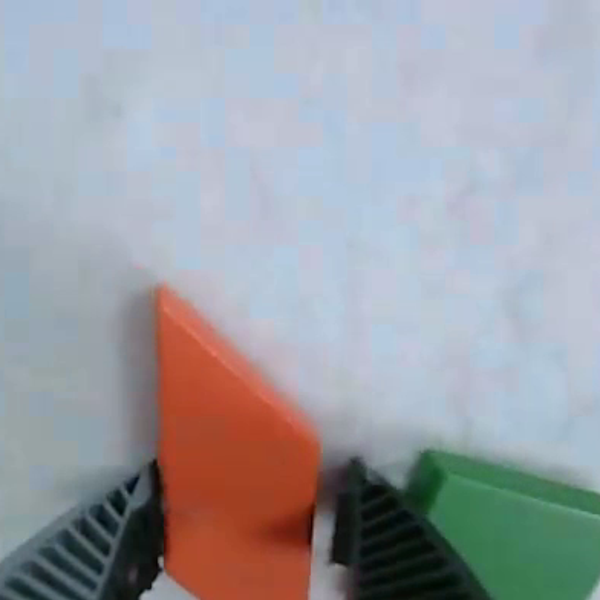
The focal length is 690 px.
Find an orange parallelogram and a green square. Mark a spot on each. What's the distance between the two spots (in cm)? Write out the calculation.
Orange parallelogram: at (239, 452), depth ≈ 10.8 cm
Green square: at (539, 539), depth ≈ 11.3 cm
Difference across the image ≈ 5.1 cm
Depth difference = 11.3 - 10.8 = 0.5 cm
Total distance = √(difference across the image² + depth difference²) = √(5.1² + 0.5²) = 5.1 cm
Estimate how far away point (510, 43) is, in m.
0.092
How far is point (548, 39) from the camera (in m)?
0.092
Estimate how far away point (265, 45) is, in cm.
9.2
